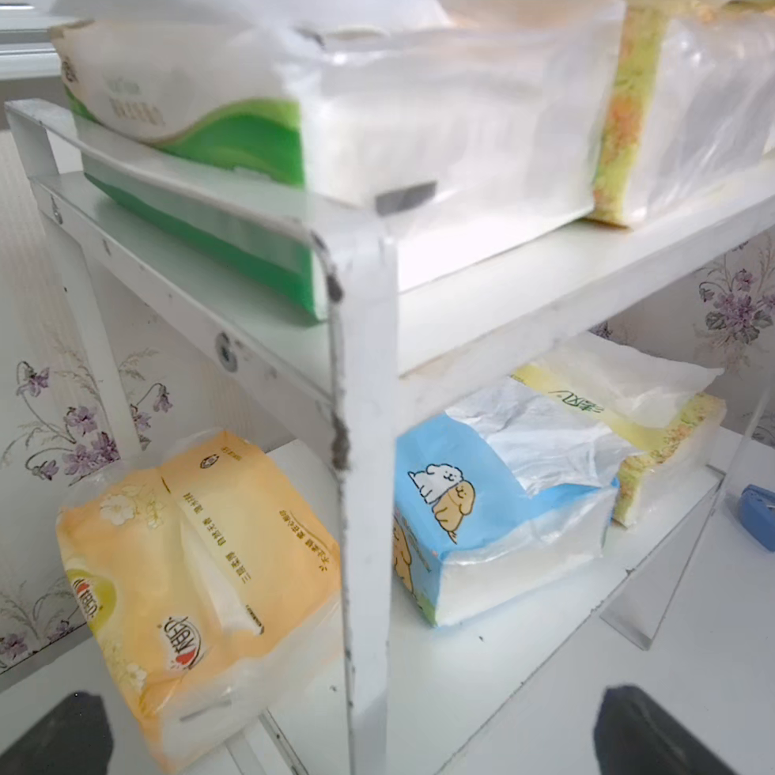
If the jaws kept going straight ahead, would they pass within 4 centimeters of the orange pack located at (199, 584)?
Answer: No
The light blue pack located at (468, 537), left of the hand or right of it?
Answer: It's right for the light blue pack located at (468, 537).
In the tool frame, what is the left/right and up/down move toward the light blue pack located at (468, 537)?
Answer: The in-plane displacement from the gripper axis to the light blue pack located at (468, 537) amounts to 48 millimeters to the right and 60 millimeters down.
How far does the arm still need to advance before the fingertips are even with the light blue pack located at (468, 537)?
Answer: Something like 119 millimeters.
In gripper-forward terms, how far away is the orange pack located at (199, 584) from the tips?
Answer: Something like 109 millimeters.
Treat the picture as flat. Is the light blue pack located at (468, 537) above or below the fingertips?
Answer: In the picture, the light blue pack located at (468, 537) is above the fingertips.
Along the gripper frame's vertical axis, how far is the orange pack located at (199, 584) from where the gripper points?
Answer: For the arm to point straight at the orange pack located at (199, 584), its up/down shift in the tool frame is 75 millimeters down.
